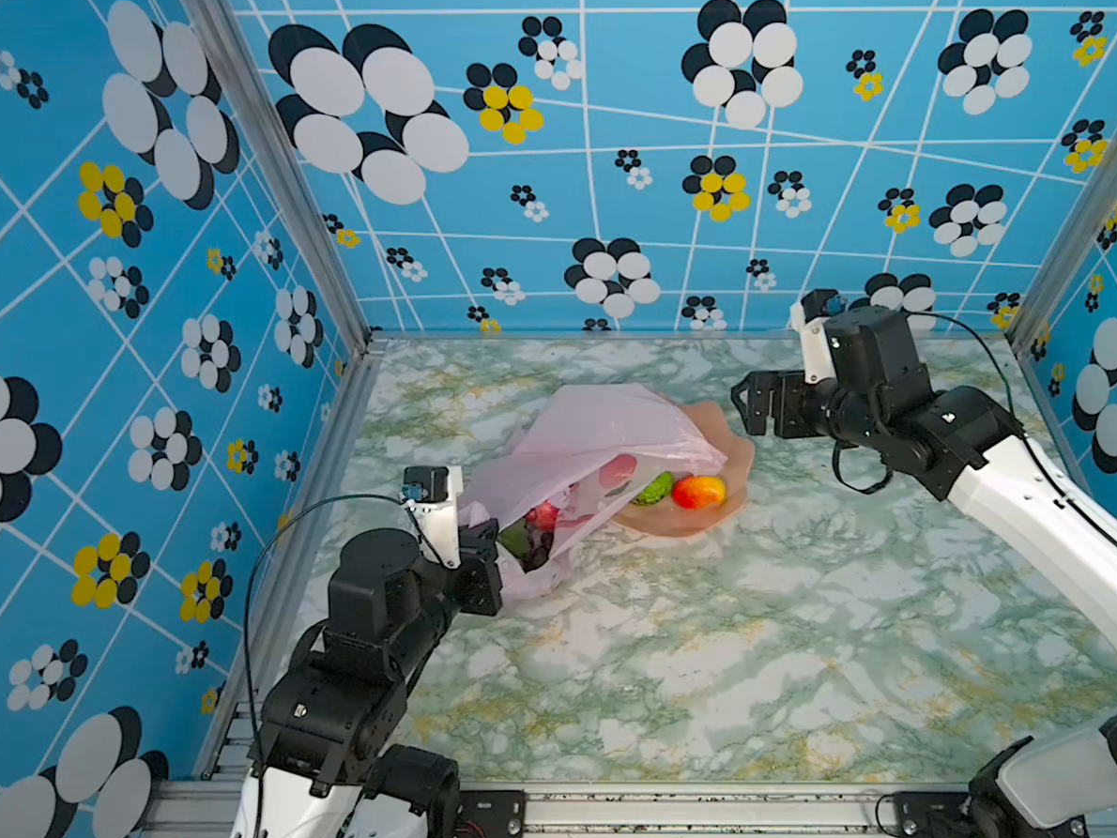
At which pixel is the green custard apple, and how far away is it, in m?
(660, 486), 0.964 m
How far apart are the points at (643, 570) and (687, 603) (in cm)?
7.6
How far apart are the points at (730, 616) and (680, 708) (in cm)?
13.3
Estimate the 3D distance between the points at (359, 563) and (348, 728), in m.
0.11
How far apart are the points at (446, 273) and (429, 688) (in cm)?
65.9
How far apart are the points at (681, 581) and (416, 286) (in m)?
0.68
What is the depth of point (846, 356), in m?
0.59
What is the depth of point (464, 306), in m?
1.23
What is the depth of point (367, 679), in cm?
50.1
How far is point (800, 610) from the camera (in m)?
0.92
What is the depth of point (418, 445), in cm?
108.7
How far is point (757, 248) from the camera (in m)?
1.13
